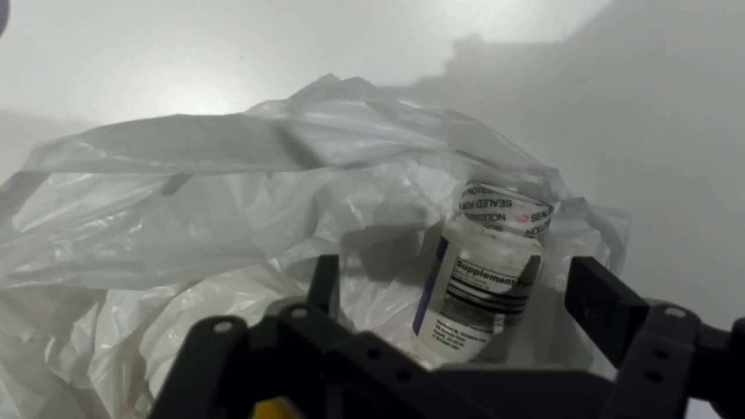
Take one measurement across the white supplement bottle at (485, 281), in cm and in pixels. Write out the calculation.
Actual size ≈ 4.2 cm
Opposite edges: (433, 265), (529, 295)
Apparent size = √((529 − 433)² + (295 − 265)²) = 101 px
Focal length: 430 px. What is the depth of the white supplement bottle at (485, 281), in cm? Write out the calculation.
Depth = focal length × actual size ÷ apparent size = 430 × 4.2 ÷ 101 = 17.9 cm
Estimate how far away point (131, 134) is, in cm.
15.6
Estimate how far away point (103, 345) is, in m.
0.208
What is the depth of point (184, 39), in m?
0.200
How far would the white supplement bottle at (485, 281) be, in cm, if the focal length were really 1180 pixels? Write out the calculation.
Depth = focal length × actual size ÷ apparent size = 1180 × 4.2 ÷ 101 = 49.1 cm
